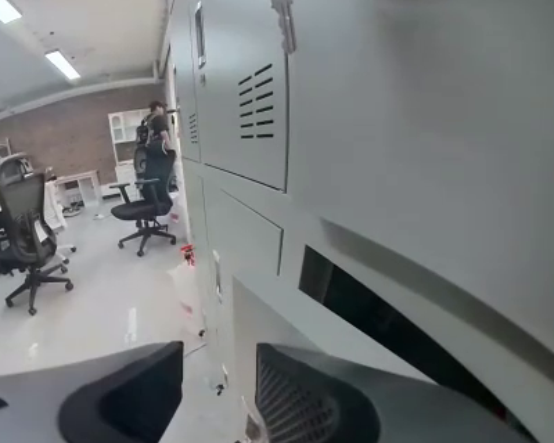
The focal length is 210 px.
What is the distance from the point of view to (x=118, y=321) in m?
1.005

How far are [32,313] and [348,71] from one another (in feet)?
6.831

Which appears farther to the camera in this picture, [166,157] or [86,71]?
[86,71]

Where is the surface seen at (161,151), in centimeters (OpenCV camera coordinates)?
(-117.4, -77.5, 194.3)

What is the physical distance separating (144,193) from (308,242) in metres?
2.162

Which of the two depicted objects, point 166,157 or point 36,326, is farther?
point 166,157

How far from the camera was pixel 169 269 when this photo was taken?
5.283 ft

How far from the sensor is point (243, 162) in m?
0.227

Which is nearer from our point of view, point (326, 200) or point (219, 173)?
point (326, 200)

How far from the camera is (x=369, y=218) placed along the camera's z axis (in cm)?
9.5

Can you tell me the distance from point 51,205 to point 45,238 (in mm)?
685

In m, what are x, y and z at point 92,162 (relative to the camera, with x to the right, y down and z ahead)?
(-3.860, -1.426, 3.349)

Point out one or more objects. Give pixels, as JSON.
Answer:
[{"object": "door panel", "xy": [414, 78]}]

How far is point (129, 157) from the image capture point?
3.801 meters

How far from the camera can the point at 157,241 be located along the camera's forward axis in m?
2.040

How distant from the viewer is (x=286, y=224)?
0.174 m

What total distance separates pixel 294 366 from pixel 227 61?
0.920ft

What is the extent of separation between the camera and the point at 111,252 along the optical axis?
175.2 centimetres
